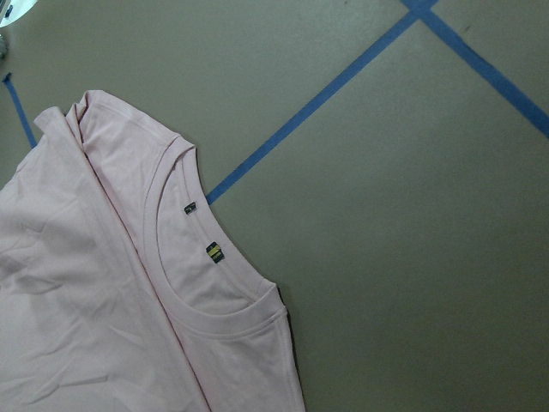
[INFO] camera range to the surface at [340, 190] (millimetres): 309
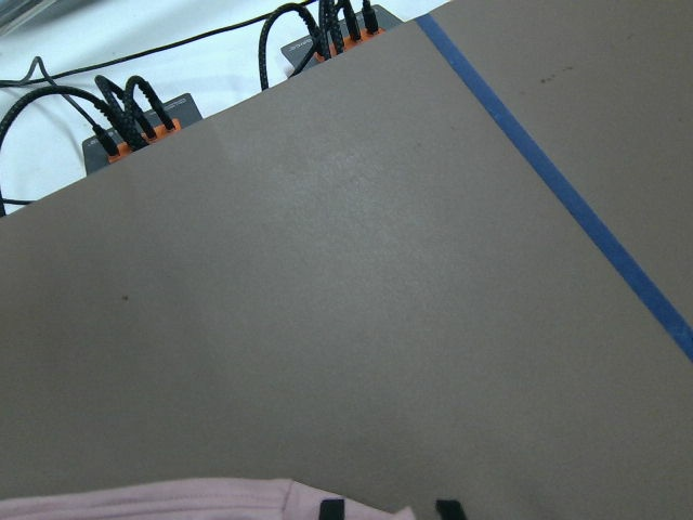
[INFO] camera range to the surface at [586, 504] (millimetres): 197
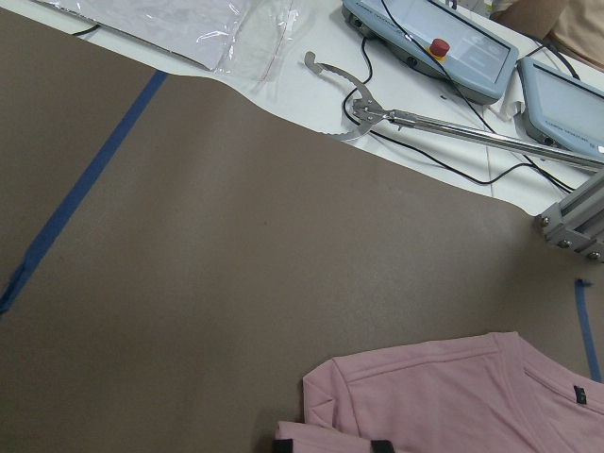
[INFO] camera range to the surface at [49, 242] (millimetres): 259
